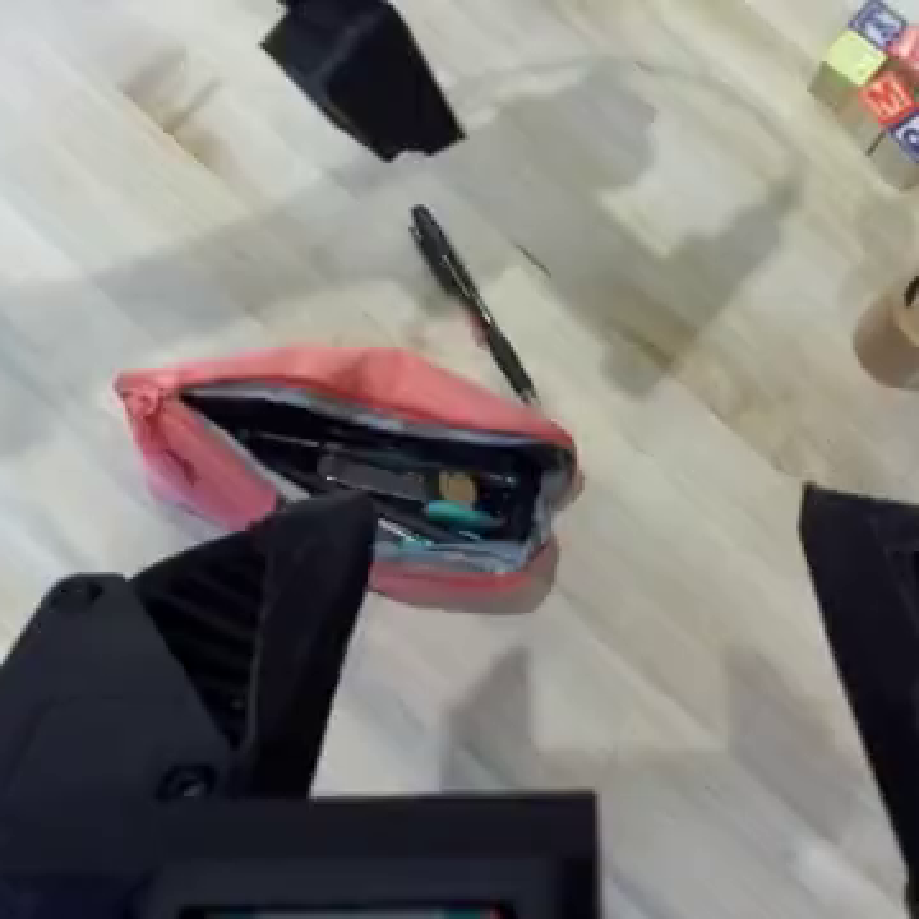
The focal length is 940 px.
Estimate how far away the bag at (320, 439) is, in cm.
44.4
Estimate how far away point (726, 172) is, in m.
0.575
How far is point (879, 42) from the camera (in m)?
0.572
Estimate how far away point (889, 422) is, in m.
0.544
